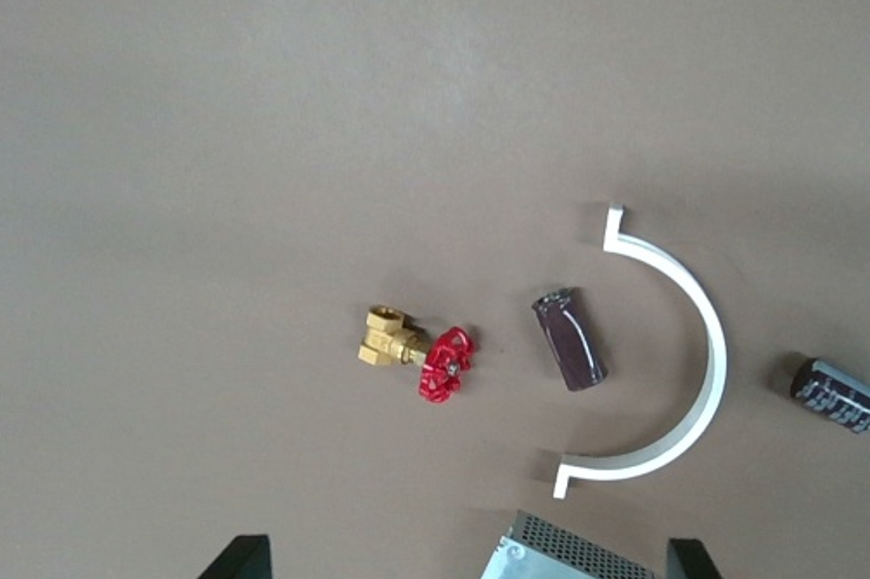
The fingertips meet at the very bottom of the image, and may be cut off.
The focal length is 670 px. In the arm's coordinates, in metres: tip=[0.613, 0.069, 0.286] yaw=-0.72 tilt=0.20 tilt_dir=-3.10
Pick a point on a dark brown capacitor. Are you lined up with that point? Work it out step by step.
Dark brown capacitor: pixel (557, 310)
Where the gripper would land: (555, 323)
Offset right in the picture ≈ 0.002 m
Offset up in the picture ≈ 0.008 m
Picture right, in the arm's axes = (cos(yaw), sin(yaw)) = (cos(-0.72), sin(-0.72)) = (0.752, -0.659)
Picture up, in the arm's axes = (-sin(yaw), cos(yaw)) = (0.659, 0.752)
Move = offset right × picture right + offset up × picture up = 0.002 × (0.752, -0.659) + 0.008 × (0.659, 0.752) = (0.007, 0.005) m
Goal = tip + move = (0.613, 0.069) + (0.007, 0.005) = (0.620, 0.074) m
Distance to move = √(0.007² + 0.005²) = 0.009 m
Lined up (within 0.02 m)? 0.009 < 0.02, so yes
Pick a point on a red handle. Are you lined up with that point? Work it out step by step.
Red handle: pixel (448, 356)
Where the gripper would land: (555, 323)
Offset right in the picture ≈ -0.066 m
Offset up in the picture ≈ -0.018 m
Picture right, in the arm's axes = (cos(yaw), sin(yaw)) = (cos(-0.72), sin(-0.72)) = (0.752, -0.659)
Picture up, in the arm's axes = (-sin(yaw), cos(yaw)) = (0.659, 0.752)
Move = offset right × picture right + offset up × picture up = -0.066 × (0.752, -0.659) + (-0.018) × (0.659, 0.752) = (-0.061, 0.030) m
Goal = tip + move = (0.613, 0.069) + (-0.061, 0.030) = (0.552, 0.099) m
Distance to move = √((-0.061)² + 0.030²) = 0.068 m
Lined up (within 0.02 m)? 0.068 ≥ 0.02, so no
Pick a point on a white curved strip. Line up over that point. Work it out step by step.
White curved strip: pixel (602, 469)
Where the gripper would land: (555, 323)
Offset right in the picture ≈ 0.031 m
Offset up in the picture ≈ -0.101 m
Picture right, in the arm's axes = (cos(yaw), sin(yaw)) = (cos(-0.72), sin(-0.72)) = (0.752, -0.659)
Picture up, in the arm's axes = (-sin(yaw), cos(yaw)) = (0.659, 0.752)
Move = offset right × picture right + offset up × picture up = 0.031 × (0.752, -0.659) + (-0.101) × (0.659, 0.752) = (-0.043, -0.096) m
Goal = tip + move = (0.613, 0.069) + (-0.043, -0.096) = (0.570, -0.027) m
Distance to move = √((-0.043)² + (-0.096)²) = 0.105 m
Lined up already (within 0.02 m)? 0.105 ≥ 0.02, so no
